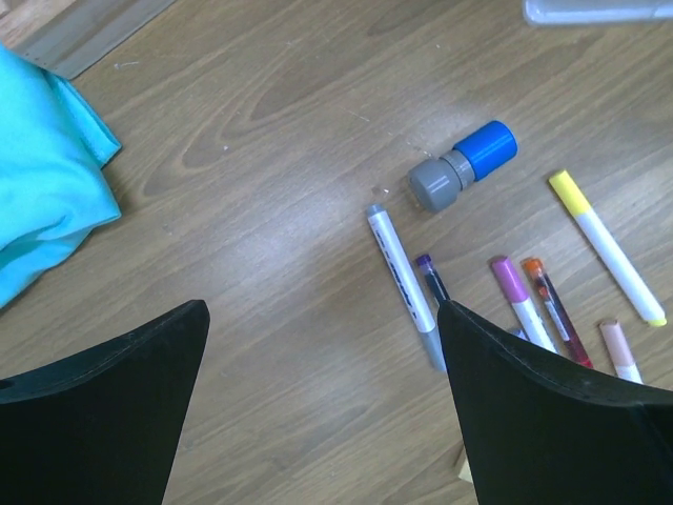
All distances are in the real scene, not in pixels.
Question: Tell me how far it is between pixel 181,164 and pixel 22,147.
Answer: 9.4 cm.

Question: Pixel 22,147 and pixel 478,379: which one is nearer to the camera?
Answer: Pixel 478,379.

Question: Along the viewing direction, how far away is pixel 485,330?
Answer: 11.0 cm.

Question: distance from camera to pixel 183,31?
Answer: 27.7 cm.

Question: Is pixel 650,93 more distant from the camera than 18 cm? Return a boolean.
Answer: True

Question: distance camera pixel 181,164
Answer: 28.5 cm.

